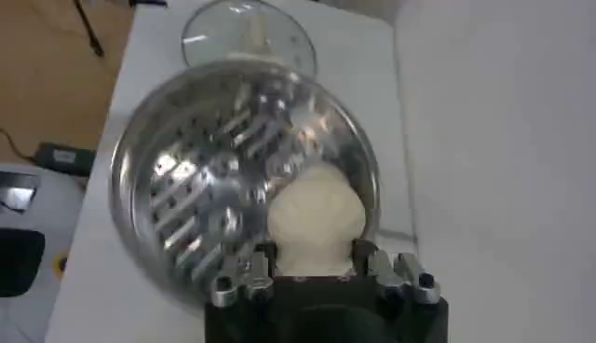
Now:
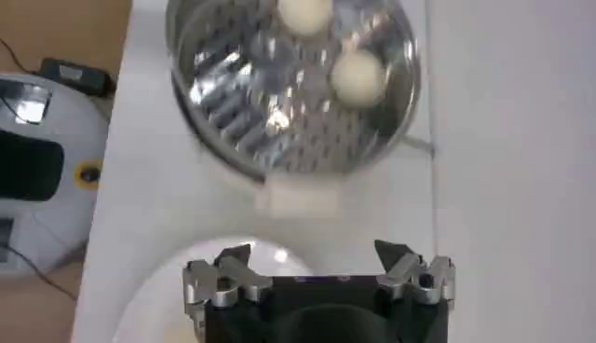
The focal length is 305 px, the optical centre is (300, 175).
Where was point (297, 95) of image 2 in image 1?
[258, 210]
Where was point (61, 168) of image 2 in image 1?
[40, 258]
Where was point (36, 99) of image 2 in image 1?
[25, 186]
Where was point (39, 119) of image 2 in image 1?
[25, 206]
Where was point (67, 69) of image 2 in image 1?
[61, 153]
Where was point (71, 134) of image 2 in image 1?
[54, 222]
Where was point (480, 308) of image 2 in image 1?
out of view
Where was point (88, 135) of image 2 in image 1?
[71, 222]
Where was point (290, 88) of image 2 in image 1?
[251, 203]
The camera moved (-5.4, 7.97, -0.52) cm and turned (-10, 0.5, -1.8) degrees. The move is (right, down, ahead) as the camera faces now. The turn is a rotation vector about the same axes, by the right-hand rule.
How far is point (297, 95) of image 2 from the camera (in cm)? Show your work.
In image 1: (258, 210)
Lens distortion: small
With the camera's turn undone = (258, 210) rotated by (10, -0.5, 1.8) degrees = (255, 155)
Disparity in y = 155 - 95 = 60 px
Pixels from centre = 155 - 175 = -20 px
Depth = (focal length * move down - pixels from centre * move ahead) / disparity = (305 * 7.97 - (-20) * (-0.52)) / 60 = (2430.85 - 10.4) / 60 = 2420.45 / 60 = 40.3 cm
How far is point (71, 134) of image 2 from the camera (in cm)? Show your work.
In image 1: (54, 222)
Lens distortion: small
With the camera's turn undone = (54, 222) rotated by (10, -0.5, 1.8) degrees = (51, 161)
Disparity in y = 161 - 134 = 27 px
Pixels from centre = 161 - 175 = -14 px
Depth = (focal length * move down - pixels from centre * move ahead) / disparity = (305 * 7.97 - (-14) * (-0.52)) / 27 = (2430.85 - 7.28) / 27 = 2423.57 / 27 = 89.8 cm
